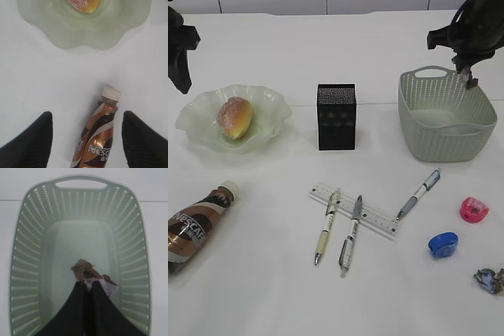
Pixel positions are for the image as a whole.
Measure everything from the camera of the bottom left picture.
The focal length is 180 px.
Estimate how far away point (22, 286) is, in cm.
22.4
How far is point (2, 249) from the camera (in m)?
0.301
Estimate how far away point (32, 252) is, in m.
0.260
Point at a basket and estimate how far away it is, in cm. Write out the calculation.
Position in the image: (25, 279)
Opposite edges: (10, 262), (146, 252)
Apparent size = √((146 − 10)² + (262 − 252)²) = 136 px
True size ≈ 16.1 cm
Distance from the camera = focal length × true size ÷ apparent size = 180 × 16.1 ÷ 136 = 21.3 cm
